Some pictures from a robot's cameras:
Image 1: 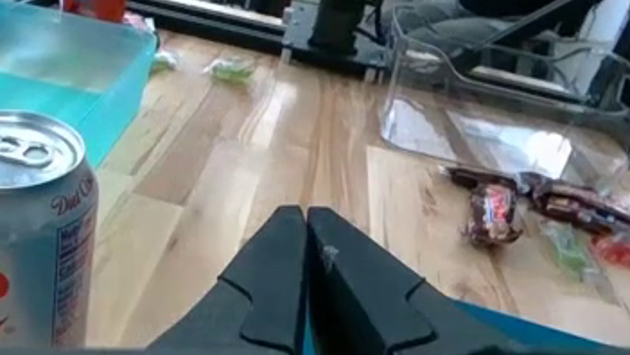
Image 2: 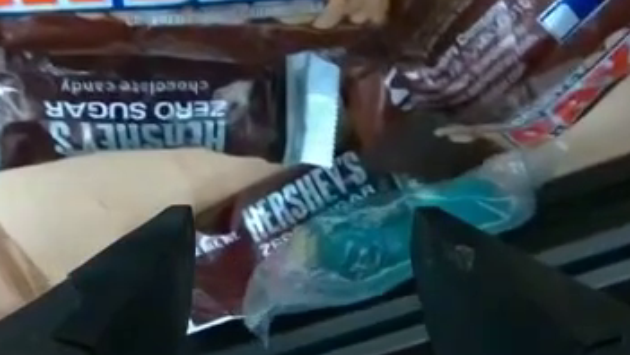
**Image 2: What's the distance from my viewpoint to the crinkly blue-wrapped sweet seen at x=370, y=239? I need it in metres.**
0.135

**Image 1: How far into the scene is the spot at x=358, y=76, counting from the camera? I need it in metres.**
0.730

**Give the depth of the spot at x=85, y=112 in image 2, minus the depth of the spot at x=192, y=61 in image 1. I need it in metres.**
-0.545

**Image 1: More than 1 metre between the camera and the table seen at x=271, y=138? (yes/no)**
No

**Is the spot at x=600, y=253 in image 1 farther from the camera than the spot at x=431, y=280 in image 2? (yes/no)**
Yes

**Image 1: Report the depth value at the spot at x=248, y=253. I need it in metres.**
0.083

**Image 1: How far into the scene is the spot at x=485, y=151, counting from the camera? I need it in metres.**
0.615

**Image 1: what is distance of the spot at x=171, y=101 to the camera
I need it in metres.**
0.544

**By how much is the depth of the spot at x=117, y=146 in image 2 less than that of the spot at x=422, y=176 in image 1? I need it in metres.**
0.422

